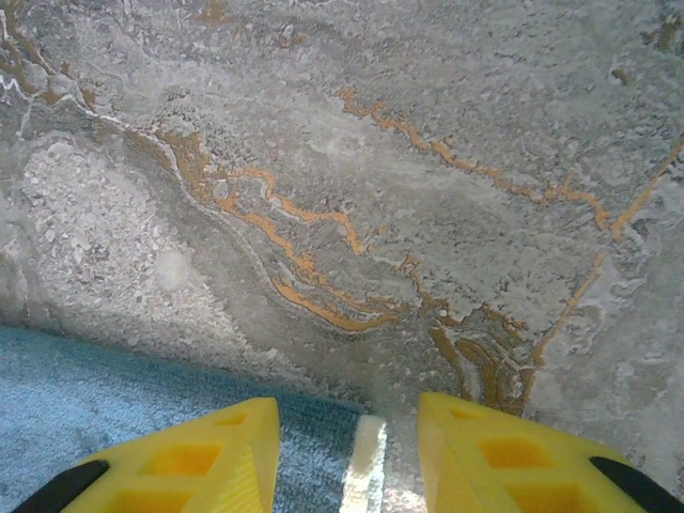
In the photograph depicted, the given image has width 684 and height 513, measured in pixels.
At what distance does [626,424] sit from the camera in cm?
9.4

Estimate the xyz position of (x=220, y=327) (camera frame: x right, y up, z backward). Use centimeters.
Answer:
(-3.5, -2.0, -12.1)

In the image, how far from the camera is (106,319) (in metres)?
0.131

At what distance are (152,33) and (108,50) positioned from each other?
1.6 centimetres

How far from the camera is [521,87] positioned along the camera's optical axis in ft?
0.316

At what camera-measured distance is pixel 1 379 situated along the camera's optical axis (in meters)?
0.128

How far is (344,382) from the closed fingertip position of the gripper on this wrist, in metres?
0.018

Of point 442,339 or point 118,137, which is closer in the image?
point 442,339

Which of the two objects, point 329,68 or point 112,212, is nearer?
point 329,68

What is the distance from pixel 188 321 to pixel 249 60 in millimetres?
76

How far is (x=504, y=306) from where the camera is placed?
0.327ft

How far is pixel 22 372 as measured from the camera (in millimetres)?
127

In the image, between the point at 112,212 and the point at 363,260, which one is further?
the point at 112,212

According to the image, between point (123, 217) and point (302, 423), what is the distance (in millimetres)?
82

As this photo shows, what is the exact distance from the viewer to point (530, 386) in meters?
0.099

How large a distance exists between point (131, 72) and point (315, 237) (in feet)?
0.252

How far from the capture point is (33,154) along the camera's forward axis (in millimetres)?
136

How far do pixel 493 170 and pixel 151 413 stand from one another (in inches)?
4.33

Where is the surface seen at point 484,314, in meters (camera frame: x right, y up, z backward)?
(0.034, -0.014, -0.101)

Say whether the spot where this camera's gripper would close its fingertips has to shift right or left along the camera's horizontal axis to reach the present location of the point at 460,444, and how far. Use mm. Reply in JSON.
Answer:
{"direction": "right", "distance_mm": 18}

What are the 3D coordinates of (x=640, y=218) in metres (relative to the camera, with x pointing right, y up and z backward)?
(0.066, 0.009, -0.091)

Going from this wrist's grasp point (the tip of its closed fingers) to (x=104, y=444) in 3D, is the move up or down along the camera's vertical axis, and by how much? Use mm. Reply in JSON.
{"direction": "down", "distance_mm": 18}

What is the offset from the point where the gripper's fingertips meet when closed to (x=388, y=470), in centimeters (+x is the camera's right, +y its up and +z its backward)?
(1.1, -2.1, -1.6)

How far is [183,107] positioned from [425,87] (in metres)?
0.069

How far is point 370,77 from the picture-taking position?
106mm
